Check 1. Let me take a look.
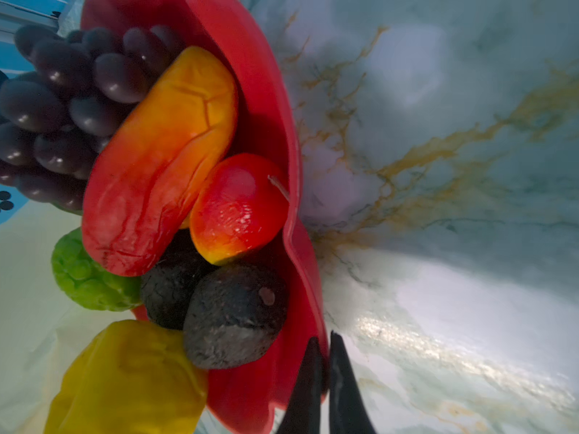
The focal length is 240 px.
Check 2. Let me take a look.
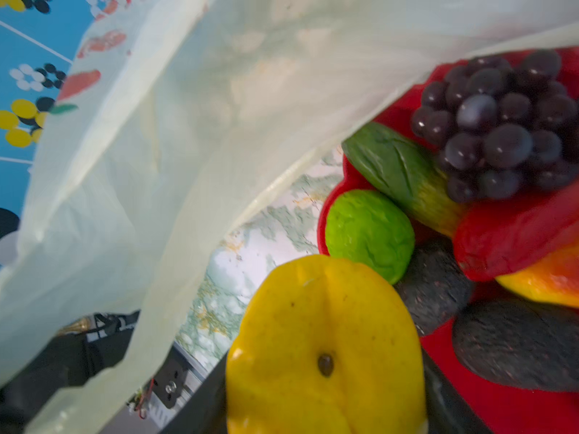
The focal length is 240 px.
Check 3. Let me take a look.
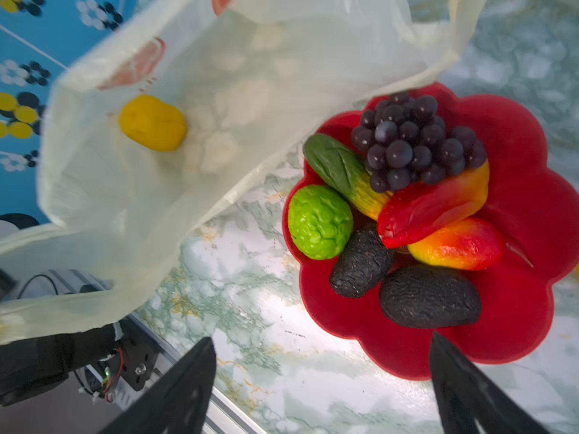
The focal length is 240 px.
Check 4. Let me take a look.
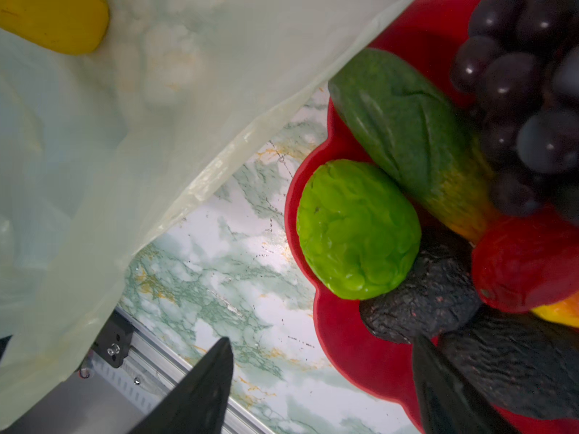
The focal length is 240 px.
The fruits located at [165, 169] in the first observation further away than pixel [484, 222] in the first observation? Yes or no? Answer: yes
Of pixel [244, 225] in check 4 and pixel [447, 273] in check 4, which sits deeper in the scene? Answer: pixel [244, 225] in check 4
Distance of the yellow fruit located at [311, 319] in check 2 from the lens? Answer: 7.6 cm
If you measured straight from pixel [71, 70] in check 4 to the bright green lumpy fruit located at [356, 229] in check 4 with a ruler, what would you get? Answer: 34.0 cm
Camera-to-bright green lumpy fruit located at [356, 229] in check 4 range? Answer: 10.1 cm
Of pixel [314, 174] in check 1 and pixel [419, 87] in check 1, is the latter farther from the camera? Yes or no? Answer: no
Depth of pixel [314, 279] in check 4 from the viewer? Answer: 15.5 cm
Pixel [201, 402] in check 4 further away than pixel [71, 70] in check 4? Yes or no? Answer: no
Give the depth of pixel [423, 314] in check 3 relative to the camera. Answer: 19.3 cm
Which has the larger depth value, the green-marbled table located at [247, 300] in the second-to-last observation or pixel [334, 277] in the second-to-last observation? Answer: the green-marbled table located at [247, 300] in the second-to-last observation
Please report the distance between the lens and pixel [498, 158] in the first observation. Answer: 7.7 cm
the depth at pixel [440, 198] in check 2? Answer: 15.1 cm
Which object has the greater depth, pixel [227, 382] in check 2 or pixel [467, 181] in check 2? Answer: pixel [467, 181] in check 2
